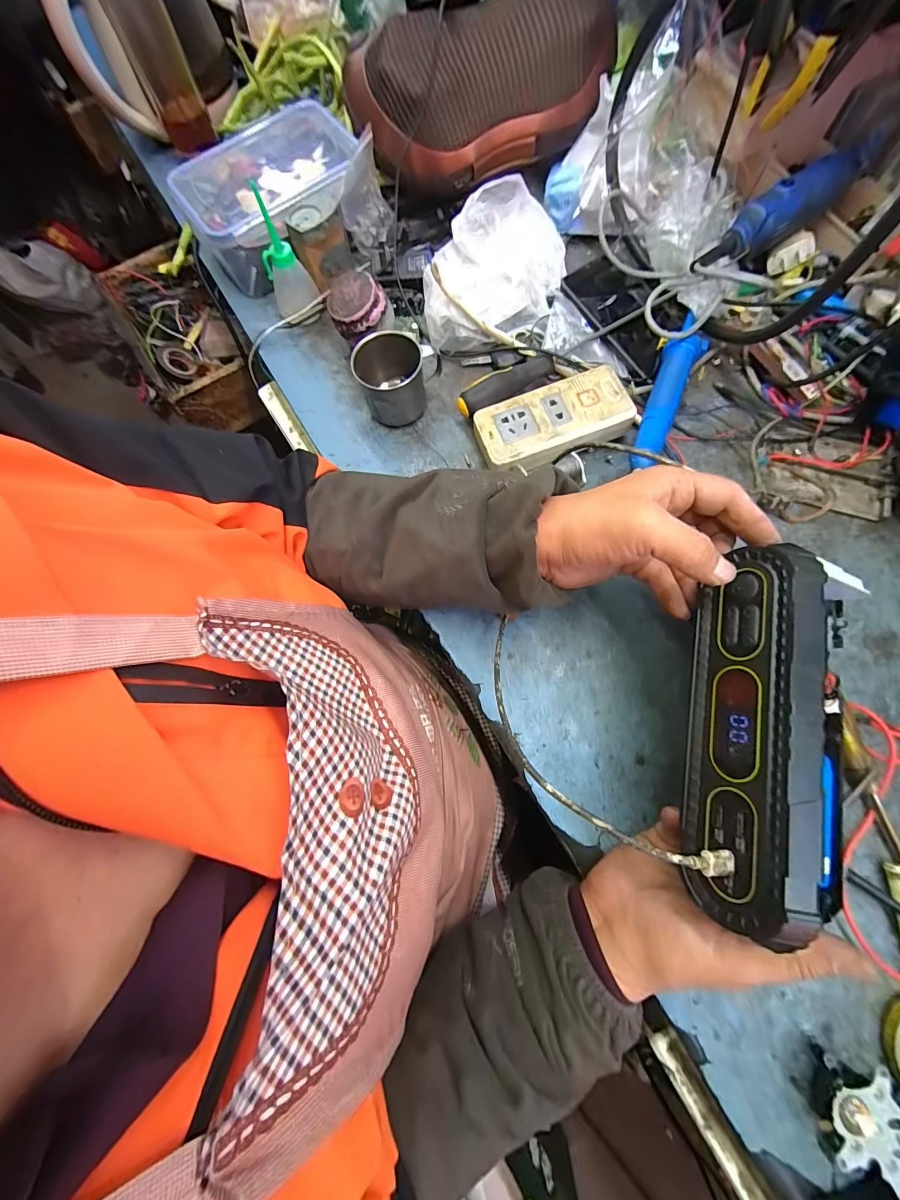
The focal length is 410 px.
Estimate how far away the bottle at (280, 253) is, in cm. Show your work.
Endpoints: (251, 186), (322, 311)
Physical size ≈ 15.4 cm
Size in pixels = sqrt((322 - 251)^2 + (311 - 186)^2) = 144 px
Distance from the camera = focal length * physical size / size in pixels = 410 * 15.4 / 144 = 43.8 cm
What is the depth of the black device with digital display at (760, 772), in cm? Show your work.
Endpoints: (767, 546), (765, 948)
Physical size ≈ 23.2 cm
Size in pixels = sqrt((767 - 765)^2 + (948 - 546)^2) = 402 px
Distance from the camera = focal length * physical size / size in pixels = 410 * 23.2 / 402 = 23.7 cm
